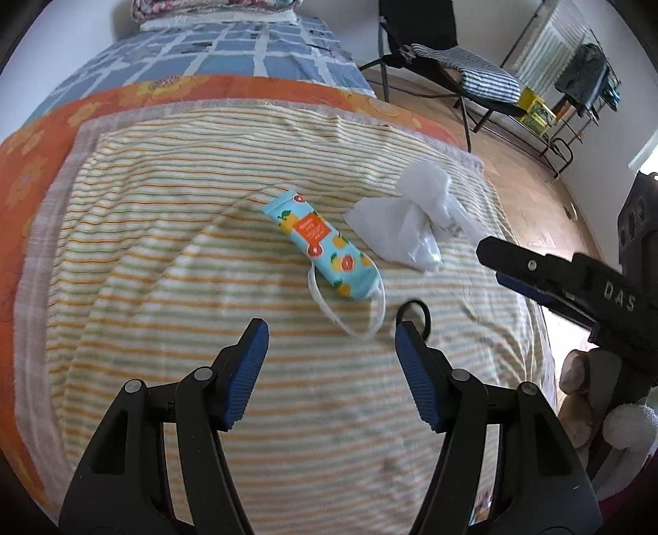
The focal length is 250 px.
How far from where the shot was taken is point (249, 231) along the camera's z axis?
0.191 metres

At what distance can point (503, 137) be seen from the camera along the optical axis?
4.869 ft

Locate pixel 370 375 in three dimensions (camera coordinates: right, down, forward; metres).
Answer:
(0.030, 0.084, 0.171)

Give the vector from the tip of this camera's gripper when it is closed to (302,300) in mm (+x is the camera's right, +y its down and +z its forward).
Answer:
(-20, -6, 50)

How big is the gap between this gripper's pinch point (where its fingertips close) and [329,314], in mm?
48

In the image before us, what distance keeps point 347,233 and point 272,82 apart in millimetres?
313

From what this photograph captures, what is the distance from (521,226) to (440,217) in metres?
1.116

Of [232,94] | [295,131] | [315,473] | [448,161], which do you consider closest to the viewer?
[315,473]

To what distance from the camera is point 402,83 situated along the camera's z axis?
132.1cm

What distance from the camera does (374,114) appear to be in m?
0.377

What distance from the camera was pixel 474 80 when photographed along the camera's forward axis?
2.156 feet

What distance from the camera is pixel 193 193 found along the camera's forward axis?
0.622 feet

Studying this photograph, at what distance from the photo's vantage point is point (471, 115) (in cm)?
137.1

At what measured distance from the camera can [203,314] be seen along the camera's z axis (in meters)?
0.154

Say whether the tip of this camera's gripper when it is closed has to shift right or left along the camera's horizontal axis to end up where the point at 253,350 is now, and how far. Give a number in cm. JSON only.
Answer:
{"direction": "left", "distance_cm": 3.2}

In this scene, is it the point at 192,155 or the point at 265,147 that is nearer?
the point at 192,155

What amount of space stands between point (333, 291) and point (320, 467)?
5.20 inches

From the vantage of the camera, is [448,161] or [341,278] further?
[448,161]

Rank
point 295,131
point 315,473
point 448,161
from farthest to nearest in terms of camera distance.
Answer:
point 448,161
point 295,131
point 315,473

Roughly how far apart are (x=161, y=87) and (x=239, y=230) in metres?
0.339

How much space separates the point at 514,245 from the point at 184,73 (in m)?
0.592

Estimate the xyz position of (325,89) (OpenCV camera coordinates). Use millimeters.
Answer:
(-8, -297, 372)

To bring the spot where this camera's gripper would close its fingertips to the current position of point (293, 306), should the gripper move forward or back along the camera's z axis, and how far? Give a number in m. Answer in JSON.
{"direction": "forward", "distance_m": 0.046}

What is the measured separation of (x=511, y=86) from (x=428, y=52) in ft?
1.342

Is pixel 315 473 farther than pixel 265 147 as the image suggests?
No

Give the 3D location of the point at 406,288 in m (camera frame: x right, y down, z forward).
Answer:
(0.067, 0.025, 0.213)

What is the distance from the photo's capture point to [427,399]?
6.9 centimetres
